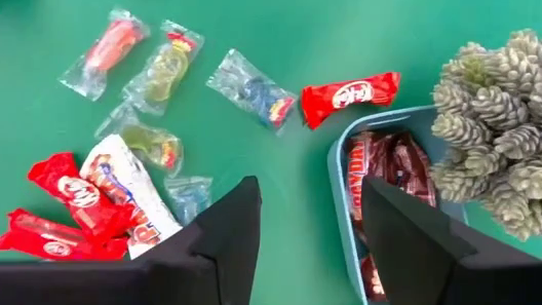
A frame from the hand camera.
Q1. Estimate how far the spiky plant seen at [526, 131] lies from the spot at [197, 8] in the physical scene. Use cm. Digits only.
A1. 25.5

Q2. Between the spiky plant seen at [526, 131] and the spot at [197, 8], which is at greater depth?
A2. spot at [197, 8]

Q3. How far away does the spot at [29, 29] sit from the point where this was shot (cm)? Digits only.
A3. 26.6

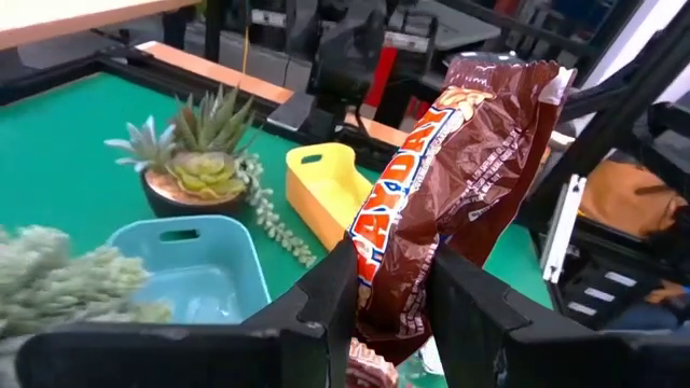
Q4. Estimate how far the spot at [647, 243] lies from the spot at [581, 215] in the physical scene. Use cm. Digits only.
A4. 11.5

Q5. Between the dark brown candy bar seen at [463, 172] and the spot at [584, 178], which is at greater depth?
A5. spot at [584, 178]

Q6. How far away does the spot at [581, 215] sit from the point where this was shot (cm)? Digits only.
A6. 60.3

